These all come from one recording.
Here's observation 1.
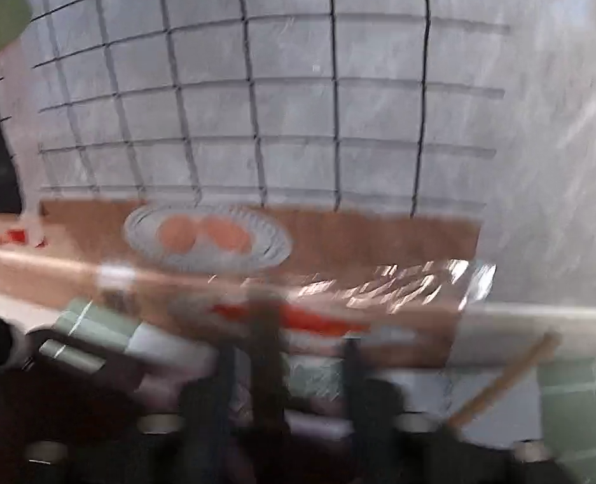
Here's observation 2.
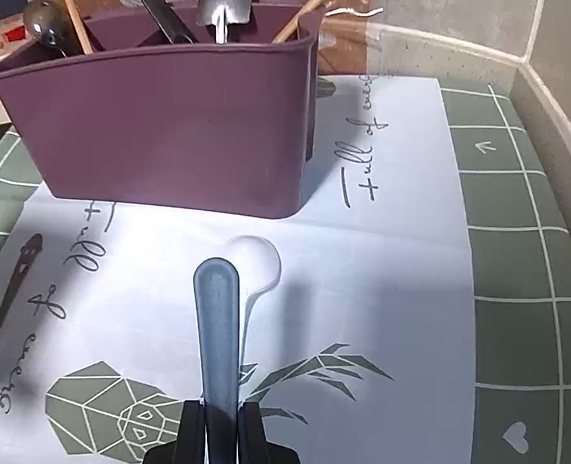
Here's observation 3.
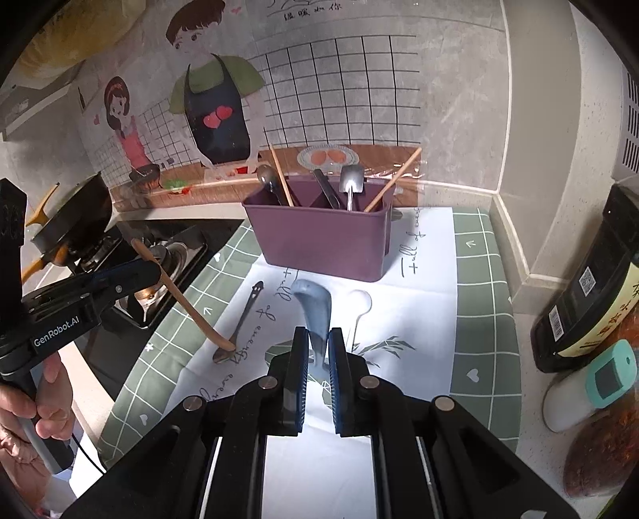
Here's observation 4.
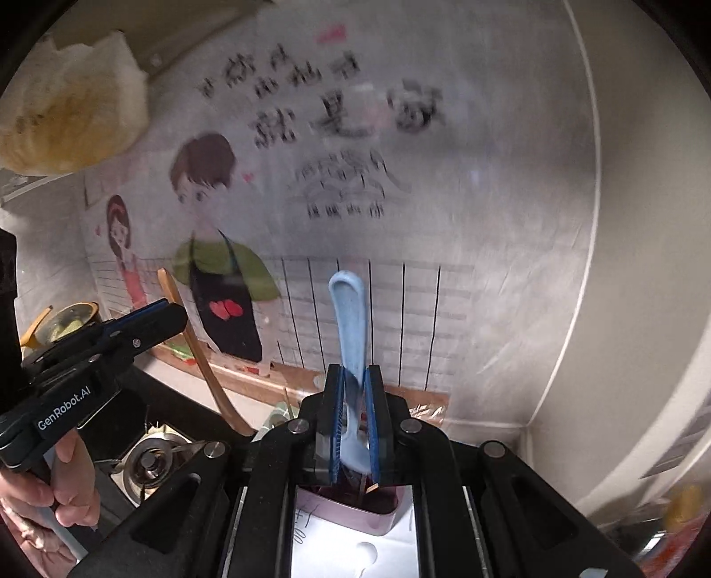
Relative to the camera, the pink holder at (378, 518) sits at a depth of 23.7 centimetres.
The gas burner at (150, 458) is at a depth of 33.2 centimetres.
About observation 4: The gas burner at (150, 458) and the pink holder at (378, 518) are 41.2 centimetres apart.
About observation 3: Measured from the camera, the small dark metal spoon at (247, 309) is 32.6 centimetres away.
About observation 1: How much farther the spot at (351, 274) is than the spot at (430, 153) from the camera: 5.3 centimetres.
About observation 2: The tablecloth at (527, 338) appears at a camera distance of 17.6 centimetres.
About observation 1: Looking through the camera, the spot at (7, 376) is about 14.2 centimetres away.
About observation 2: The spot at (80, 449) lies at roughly 14.5 centimetres from the camera.
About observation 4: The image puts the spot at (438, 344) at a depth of 34.4 centimetres.
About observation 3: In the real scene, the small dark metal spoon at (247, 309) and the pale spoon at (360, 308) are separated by 15.2 centimetres, point to point.
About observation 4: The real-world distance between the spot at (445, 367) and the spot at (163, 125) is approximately 61.6 centimetres.
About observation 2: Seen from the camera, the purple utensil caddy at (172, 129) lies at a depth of 19.5 centimetres.
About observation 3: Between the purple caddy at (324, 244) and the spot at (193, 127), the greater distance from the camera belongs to the spot at (193, 127).
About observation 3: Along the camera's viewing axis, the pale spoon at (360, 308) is 29.7 centimetres out.
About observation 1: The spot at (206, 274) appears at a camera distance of 26.1 centimetres.
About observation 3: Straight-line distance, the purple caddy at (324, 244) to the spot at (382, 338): 13.2 centimetres.
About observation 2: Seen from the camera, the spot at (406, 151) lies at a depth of 27.3 centimetres.
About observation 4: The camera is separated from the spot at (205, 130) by 30.3 centimetres.
